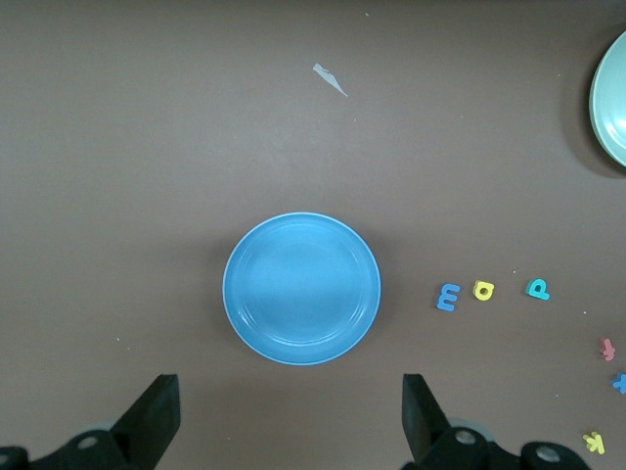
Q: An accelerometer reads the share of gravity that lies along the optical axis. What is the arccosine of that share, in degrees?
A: 9°
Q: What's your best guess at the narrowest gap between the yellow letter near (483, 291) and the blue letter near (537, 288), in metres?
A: 0.048m
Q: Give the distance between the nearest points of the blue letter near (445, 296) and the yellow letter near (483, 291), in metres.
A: 0.016m
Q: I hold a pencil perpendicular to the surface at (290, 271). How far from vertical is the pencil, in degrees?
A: 1°
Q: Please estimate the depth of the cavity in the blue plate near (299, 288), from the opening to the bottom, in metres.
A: 0.016m
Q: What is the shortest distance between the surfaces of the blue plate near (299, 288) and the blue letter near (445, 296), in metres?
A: 0.085m
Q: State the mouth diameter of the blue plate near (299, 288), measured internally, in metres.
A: 0.188m
